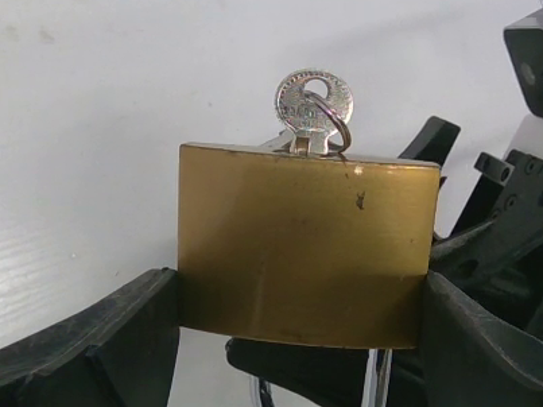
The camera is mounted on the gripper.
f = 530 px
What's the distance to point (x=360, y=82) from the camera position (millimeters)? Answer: It's about 384 millimeters away.
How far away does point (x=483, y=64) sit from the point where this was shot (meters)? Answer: Its depth is about 0.454 meters.
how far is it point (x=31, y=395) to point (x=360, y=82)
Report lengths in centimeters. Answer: Straight line: 34.5 centimeters.
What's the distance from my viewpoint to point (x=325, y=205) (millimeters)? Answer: 130 millimeters, roughly.
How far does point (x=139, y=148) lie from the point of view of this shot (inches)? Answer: About 11.8 inches.
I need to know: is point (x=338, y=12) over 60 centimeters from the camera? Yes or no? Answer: No.
